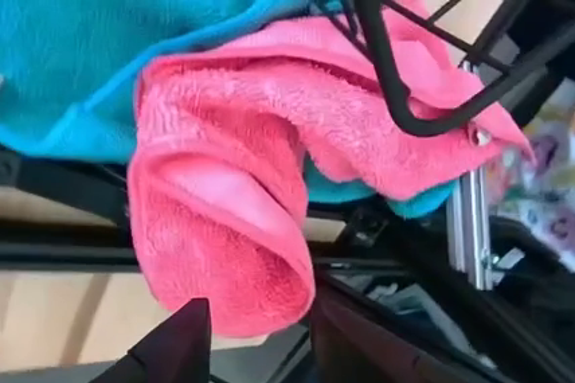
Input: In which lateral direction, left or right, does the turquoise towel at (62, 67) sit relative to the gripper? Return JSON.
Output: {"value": "left"}
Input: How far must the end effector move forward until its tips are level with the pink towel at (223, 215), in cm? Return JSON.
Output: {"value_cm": 5.6}
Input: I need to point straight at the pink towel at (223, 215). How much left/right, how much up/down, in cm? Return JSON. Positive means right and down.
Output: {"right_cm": -1.1, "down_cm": -1.1}
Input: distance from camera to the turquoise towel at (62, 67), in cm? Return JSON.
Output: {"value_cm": 18.6}
